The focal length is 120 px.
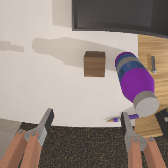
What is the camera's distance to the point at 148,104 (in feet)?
0.40

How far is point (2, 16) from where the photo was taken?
0.708ft

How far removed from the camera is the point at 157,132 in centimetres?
35.4

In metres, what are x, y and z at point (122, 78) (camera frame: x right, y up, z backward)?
(0.055, 0.008, -0.169)

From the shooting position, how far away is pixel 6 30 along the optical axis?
9.24 inches

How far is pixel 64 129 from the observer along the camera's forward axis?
0.78 metres

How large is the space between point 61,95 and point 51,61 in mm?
94

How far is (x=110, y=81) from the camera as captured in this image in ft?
0.89

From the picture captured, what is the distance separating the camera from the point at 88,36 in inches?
8.90

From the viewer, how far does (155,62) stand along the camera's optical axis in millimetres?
233

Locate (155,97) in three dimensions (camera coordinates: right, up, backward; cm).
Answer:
(7.9, -1.5, -11.9)

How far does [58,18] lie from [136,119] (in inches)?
12.96

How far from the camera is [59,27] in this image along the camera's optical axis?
22.3 cm

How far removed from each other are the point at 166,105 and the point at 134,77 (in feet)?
0.77

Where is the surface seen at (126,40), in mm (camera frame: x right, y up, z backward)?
(83, 86, -220)
